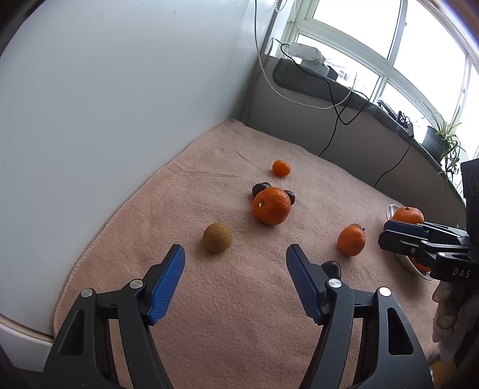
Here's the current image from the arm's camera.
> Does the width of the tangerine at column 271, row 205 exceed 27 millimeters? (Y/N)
Y
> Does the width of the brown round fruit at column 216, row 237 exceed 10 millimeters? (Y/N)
Y
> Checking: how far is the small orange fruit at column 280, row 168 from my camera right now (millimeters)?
274 millimeters
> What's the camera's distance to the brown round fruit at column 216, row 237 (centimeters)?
14.9 centimeters
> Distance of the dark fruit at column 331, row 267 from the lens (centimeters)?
15.0 centimeters
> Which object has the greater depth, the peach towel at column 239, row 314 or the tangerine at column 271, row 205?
the tangerine
